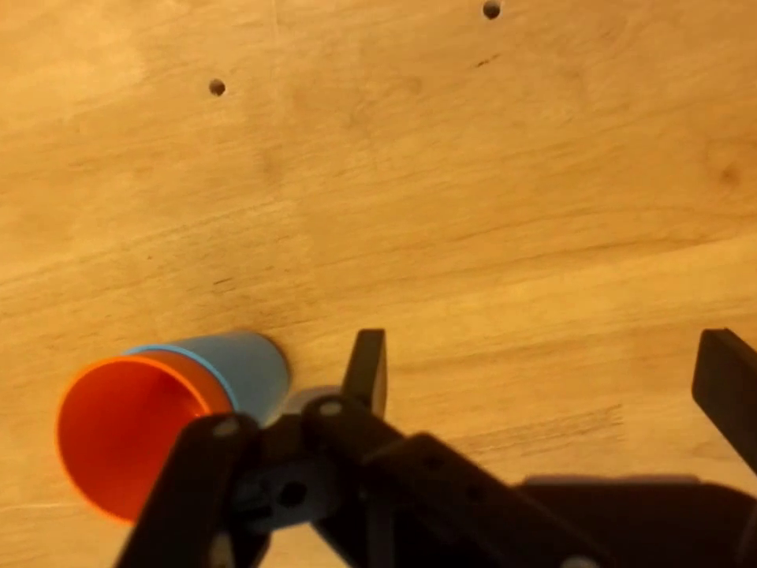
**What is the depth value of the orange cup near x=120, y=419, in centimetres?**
Roughly 30.0 cm

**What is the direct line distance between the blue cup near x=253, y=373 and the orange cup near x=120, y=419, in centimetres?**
Roughly 7.2 cm

